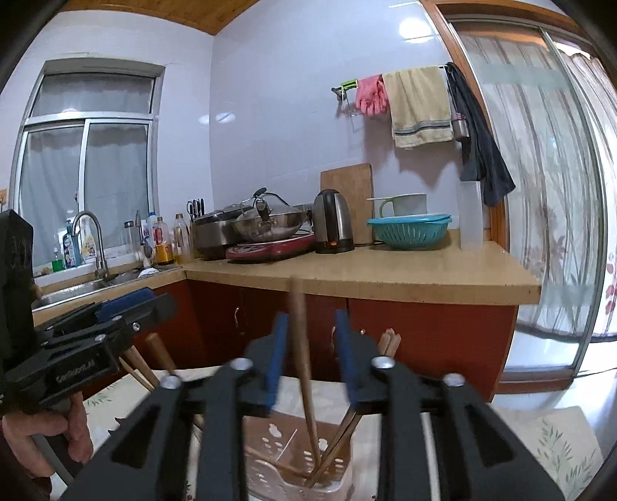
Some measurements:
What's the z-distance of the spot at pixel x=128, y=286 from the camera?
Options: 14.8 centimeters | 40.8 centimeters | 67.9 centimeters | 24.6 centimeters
67.9 centimeters
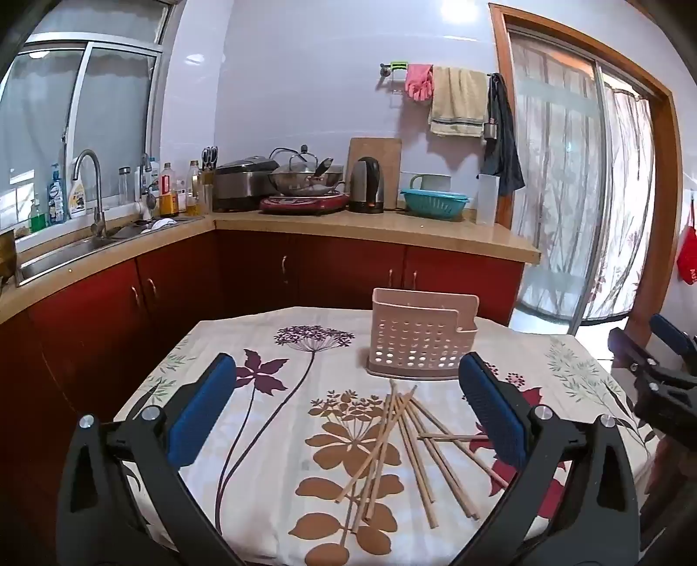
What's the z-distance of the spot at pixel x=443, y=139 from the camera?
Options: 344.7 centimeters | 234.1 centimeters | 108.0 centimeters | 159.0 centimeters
108.0 centimeters
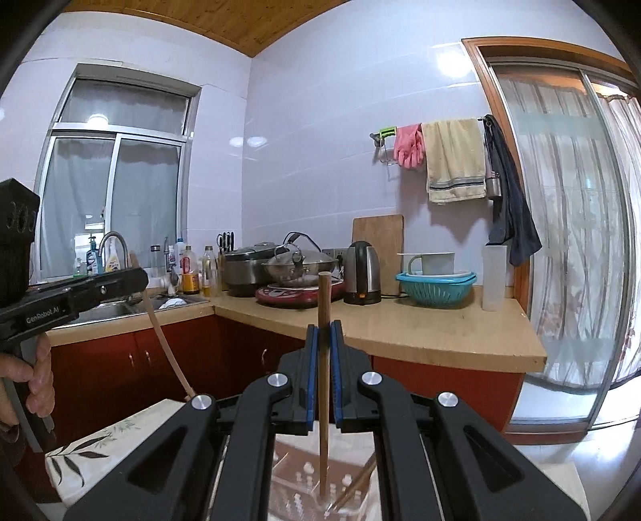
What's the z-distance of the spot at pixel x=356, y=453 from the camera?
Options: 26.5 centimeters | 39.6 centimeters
39.6 centimeters
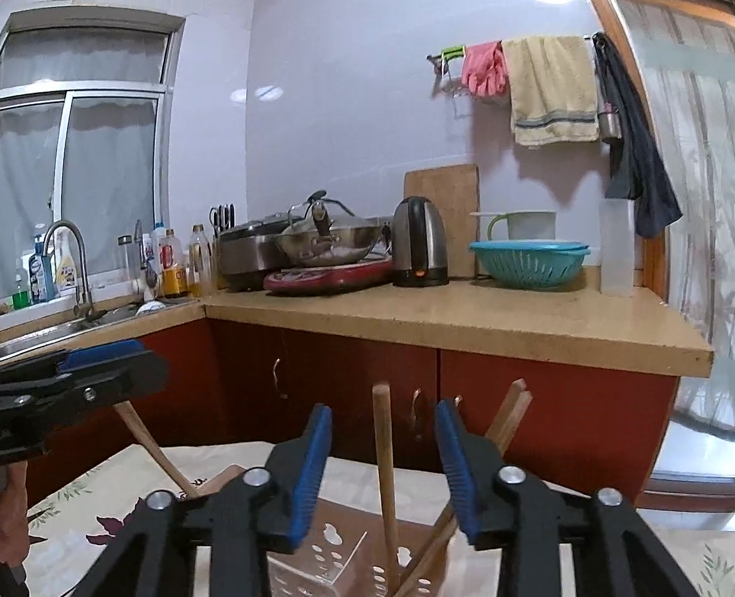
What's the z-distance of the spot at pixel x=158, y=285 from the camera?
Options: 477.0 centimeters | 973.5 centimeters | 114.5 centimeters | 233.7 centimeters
114.5 centimeters
